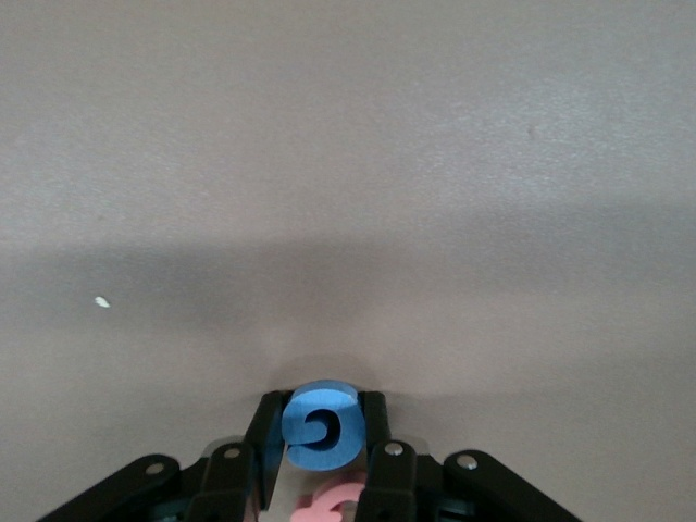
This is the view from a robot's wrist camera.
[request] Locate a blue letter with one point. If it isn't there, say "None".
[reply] (319, 427)
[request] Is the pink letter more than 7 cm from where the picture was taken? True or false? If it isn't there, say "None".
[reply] true
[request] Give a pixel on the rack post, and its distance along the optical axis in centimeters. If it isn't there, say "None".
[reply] None
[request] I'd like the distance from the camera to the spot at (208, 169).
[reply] about 14.9 cm
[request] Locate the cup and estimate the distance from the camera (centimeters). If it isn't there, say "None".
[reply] None
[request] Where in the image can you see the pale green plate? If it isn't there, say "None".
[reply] None
